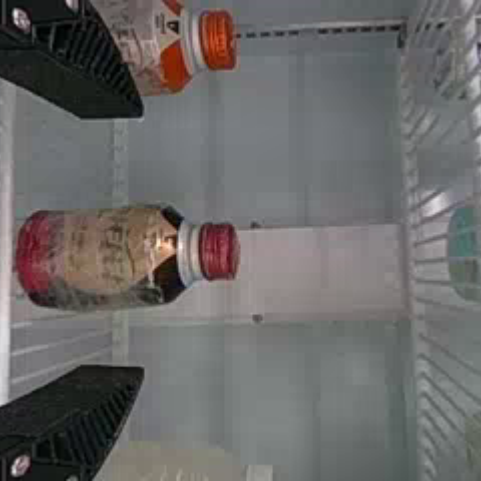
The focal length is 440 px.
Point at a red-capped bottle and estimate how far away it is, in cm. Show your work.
Location: (109, 257)
Edges: (16, 263), (238, 250)
Apparent size = sqrt((238 - 16)**2 + (263 - 250)**2) = 222 px
Actual size ~ 13.1 cm
Depth = focal length * actual size / apparent size = 440 * 13.1 / 222 = 26.0 cm
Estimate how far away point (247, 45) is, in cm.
43.3
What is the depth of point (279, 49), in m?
0.438
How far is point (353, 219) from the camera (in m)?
0.438
